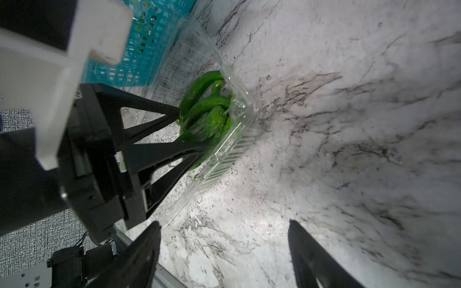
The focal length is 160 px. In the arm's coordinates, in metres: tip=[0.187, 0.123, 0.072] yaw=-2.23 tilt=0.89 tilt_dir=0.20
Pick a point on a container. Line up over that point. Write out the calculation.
Container: at (192, 57)
Spot straight below the gripper: (275, 205)
Gap right in the image ≈ -0.122 m
Gap up in the image ≈ 0.171 m
Image right, in the arm's axes = (cos(yaw), sin(yaw)) = (cos(-2.23), sin(-2.23)) = (-0.612, -0.790)
Image up, in the arm's axes = (-sin(yaw), cos(yaw)) = (0.790, -0.612)
Move = gap right * image right + gap up * image up = -0.122 * (-0.612, -0.790) + 0.171 * (0.790, -0.612) = (0.210, -0.008) m
New position = tip + move = (0.187, 0.123) + (0.210, -0.008) = (0.397, 0.115) m
Distance to move = sqrt(0.210^2 + (-0.008)^2) = 0.210 m
Lined up before the move (within 0.02 m)? 0.210 >= 0.02, so no
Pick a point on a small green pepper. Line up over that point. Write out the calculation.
Small green pepper: at (204, 81)
Spot straight below the gripper: (275, 205)
Gap right in the image ≈ -0.068 m
Gap up in the image ≈ 0.116 m
Image right, in the arm's axes = (cos(yaw), sin(yaw)) = (cos(-2.23), sin(-2.23)) = (-0.612, -0.790)
Image up, in the arm's axes = (-sin(yaw), cos(yaw)) = (0.790, -0.612)
Move = gap right * image right + gap up * image up = -0.068 * (-0.612, -0.790) + 0.116 * (0.790, -0.612) = (0.133, -0.017) m
New position = tip + move = (0.187, 0.123) + (0.133, -0.017) = (0.320, 0.106) m
Distance to move = sqrt(0.133^2 + (-0.017)^2) = 0.134 m
Lined up before the move (within 0.02 m)? 0.134 >= 0.02, so no
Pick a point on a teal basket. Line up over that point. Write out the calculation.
Teal basket: at (156, 14)
Spot straight below the gripper: (275, 205)
Gap right in the image ≈ -0.140 m
Gap up in the image ≈ 0.214 m
Image right, in the arm's axes = (cos(yaw), sin(yaw)) = (cos(-2.23), sin(-2.23)) = (-0.612, -0.790)
Image up, in the arm's axes = (-sin(yaw), cos(yaw)) = (0.790, -0.612)
Move = gap right * image right + gap up * image up = -0.140 * (-0.612, -0.790) + 0.214 * (0.790, -0.612) = (0.255, -0.020) m
New position = tip + move = (0.187, 0.123) + (0.255, -0.020) = (0.442, 0.103) m
Distance to move = sqrt(0.255^2 + (-0.020)^2) = 0.256 m
Lined up before the move (within 0.02 m)? 0.256 >= 0.02, so no
